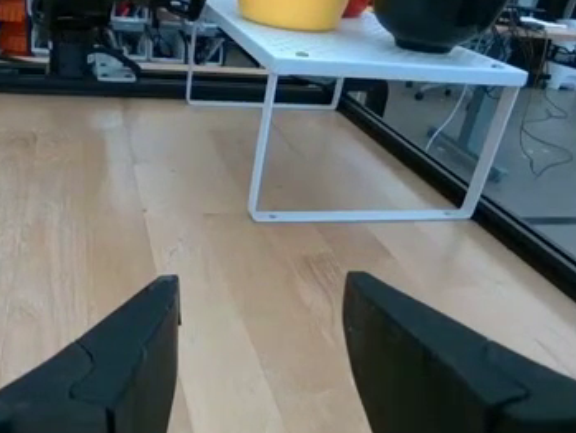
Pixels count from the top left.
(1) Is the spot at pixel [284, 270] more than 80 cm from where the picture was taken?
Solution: nope
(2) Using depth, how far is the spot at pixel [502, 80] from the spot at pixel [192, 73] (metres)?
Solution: 0.390
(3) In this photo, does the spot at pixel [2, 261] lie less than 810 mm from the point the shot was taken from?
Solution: yep
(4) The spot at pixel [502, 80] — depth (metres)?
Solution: 0.455
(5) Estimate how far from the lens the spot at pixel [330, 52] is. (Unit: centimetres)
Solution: 42.7
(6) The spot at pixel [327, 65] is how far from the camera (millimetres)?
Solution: 398
